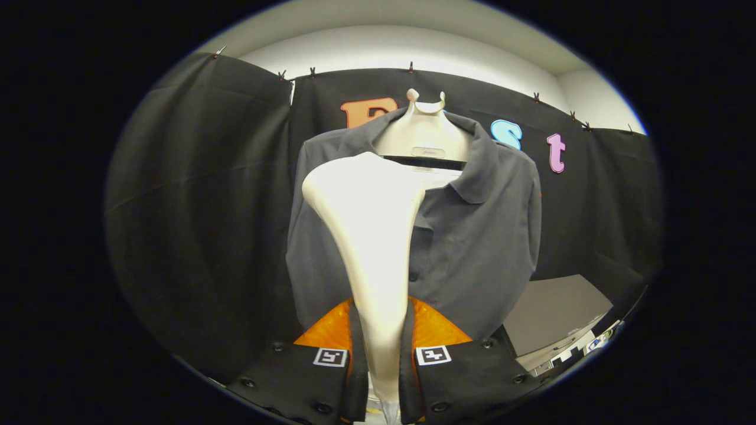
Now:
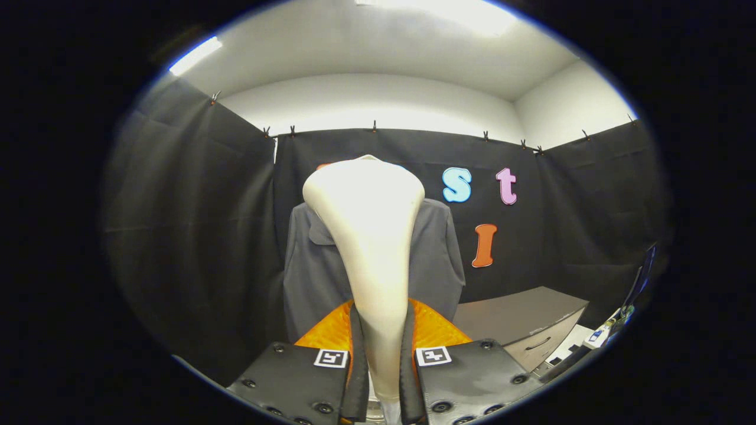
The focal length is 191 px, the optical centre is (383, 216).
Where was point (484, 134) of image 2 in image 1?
[535, 95]
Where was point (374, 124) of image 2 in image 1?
[411, 65]
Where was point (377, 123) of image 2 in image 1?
[413, 65]
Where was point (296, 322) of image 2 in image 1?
[300, 303]
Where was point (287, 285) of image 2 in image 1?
[291, 258]
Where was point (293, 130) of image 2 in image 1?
[313, 71]
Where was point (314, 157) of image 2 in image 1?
[338, 97]
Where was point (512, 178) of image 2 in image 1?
[562, 146]
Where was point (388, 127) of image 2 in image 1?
[428, 70]
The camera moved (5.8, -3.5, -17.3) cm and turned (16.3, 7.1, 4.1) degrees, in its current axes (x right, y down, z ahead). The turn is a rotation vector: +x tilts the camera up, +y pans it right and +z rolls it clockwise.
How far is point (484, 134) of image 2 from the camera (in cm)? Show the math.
Match in image 1: (535, 95)
Lens distortion: too large to triangulate
Depth by eye ≈ 117.7 cm
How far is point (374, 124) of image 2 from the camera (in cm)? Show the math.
Match in image 1: (411, 65)
Lens distortion: too large to triangulate
Depth by eye ≈ 116.0 cm
